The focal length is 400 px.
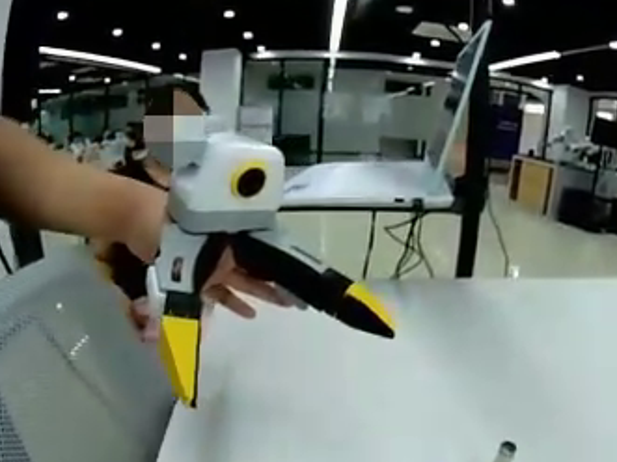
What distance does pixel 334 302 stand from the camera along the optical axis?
0.285m

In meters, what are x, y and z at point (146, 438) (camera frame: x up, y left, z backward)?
(-0.169, 0.149, -0.288)

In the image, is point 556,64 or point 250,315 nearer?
point 250,315

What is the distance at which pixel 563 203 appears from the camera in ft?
14.166

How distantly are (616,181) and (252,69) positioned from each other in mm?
5474

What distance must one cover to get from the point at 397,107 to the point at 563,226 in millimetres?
2818

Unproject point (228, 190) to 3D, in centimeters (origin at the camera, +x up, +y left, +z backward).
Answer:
(2.8, 5.3, -25.9)

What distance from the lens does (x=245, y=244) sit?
297 millimetres

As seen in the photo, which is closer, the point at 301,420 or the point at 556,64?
the point at 301,420

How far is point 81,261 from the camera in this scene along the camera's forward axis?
0.311 metres

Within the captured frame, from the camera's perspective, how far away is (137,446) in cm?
27.4

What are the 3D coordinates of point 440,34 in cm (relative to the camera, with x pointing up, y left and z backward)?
(279.4, -165.3, -476.7)

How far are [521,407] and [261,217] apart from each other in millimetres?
292

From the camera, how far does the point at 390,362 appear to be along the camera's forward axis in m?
0.395

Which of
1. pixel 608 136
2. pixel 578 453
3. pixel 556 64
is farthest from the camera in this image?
pixel 556 64

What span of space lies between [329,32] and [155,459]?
6.214 m

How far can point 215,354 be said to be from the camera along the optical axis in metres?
0.419

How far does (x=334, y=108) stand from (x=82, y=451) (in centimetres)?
581.3

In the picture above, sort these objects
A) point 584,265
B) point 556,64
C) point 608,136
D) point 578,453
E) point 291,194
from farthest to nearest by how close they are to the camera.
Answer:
point 556,64, point 608,136, point 584,265, point 291,194, point 578,453

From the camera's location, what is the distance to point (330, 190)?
568mm

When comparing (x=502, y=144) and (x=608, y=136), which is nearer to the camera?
(x=608, y=136)

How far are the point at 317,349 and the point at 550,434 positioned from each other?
0.262 meters

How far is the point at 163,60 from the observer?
5736 mm
